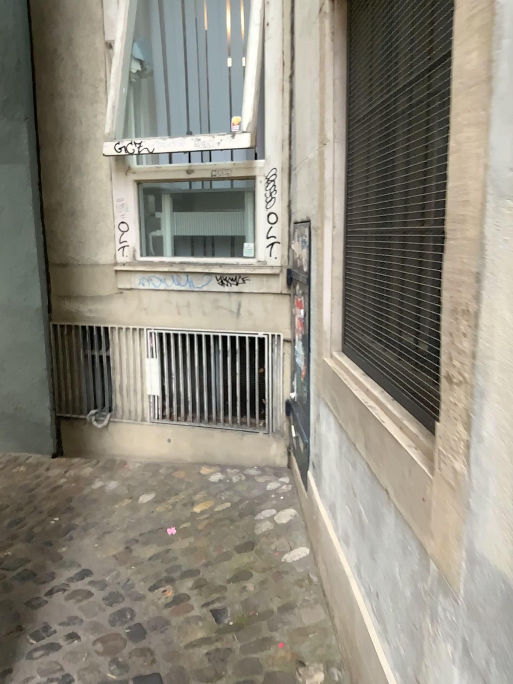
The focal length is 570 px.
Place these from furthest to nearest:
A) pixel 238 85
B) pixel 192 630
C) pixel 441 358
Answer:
1. pixel 238 85
2. pixel 192 630
3. pixel 441 358

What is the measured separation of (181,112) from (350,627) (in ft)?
10.2

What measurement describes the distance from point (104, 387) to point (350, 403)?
226 centimetres

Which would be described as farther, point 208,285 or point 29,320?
point 29,320

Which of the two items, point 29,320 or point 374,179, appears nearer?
point 374,179

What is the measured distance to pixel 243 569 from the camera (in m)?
2.42

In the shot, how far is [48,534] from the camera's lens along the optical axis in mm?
2807

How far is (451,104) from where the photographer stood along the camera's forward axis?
95 cm

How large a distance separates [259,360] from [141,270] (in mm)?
889

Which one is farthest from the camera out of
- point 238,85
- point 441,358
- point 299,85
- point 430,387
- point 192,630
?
point 238,85

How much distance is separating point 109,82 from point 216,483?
2354 mm

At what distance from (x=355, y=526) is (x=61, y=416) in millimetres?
2596

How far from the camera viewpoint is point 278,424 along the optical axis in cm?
335

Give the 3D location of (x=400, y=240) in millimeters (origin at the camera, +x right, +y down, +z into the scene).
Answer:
(380, -246, 1498)

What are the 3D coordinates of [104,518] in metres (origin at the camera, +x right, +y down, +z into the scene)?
(-0.77, 0.94, 2.93)

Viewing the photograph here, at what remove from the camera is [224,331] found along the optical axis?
3.31 meters

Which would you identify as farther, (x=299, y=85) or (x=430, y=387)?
(x=299, y=85)

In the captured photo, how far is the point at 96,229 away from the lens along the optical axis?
3445 mm

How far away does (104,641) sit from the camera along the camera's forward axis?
2039mm

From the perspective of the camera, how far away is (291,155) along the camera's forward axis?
8.79 ft

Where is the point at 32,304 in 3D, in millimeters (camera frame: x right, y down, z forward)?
(-1450, -194, 3723)

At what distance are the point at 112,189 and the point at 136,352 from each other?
0.98 metres

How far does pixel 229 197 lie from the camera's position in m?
3.29
